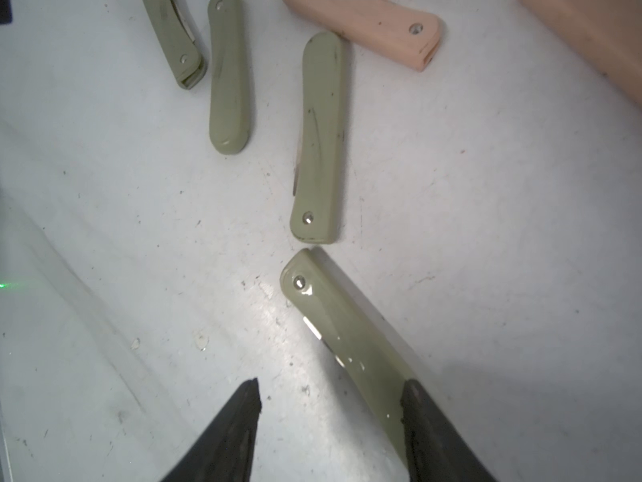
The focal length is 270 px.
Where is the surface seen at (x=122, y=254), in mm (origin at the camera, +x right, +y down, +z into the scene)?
(-127, 8, 178)

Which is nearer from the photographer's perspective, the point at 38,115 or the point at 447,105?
the point at 447,105

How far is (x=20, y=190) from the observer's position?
9.18 inches

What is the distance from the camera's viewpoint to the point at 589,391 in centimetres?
8.7

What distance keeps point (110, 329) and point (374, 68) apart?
20.9cm

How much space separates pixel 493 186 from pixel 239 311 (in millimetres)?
128

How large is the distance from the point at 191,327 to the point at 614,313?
182mm

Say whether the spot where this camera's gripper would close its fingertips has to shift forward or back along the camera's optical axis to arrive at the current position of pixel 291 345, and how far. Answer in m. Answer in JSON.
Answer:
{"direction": "forward", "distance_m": 0.033}

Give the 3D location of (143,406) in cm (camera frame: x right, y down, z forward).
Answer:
(-10.0, 8.7, 15.5)

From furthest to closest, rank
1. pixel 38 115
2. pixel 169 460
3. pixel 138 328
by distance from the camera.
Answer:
pixel 38 115
pixel 138 328
pixel 169 460

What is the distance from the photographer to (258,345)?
0.440 ft

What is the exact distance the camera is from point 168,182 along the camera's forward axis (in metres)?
0.172

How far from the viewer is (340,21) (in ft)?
0.435

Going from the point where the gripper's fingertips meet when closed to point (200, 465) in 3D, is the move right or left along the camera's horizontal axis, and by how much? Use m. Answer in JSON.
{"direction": "left", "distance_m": 0.031}

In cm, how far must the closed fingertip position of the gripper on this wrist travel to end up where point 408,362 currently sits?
3.5

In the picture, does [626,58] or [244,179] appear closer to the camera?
[626,58]

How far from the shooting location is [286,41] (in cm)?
15.4

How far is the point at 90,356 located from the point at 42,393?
5.1 cm

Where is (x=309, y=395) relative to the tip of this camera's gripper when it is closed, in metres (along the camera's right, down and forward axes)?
(-0.009, 0.014, 0.027)

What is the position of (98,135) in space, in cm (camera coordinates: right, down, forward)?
(-16.4, -7.3, 20.5)

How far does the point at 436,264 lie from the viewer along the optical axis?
0.359 feet

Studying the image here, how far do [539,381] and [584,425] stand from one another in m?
0.016

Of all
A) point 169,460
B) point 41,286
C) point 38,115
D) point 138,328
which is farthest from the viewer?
point 38,115

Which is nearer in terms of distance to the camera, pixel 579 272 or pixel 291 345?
pixel 579 272

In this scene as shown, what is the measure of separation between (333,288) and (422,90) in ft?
0.303

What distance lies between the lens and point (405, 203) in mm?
117

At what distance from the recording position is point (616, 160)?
9.3cm
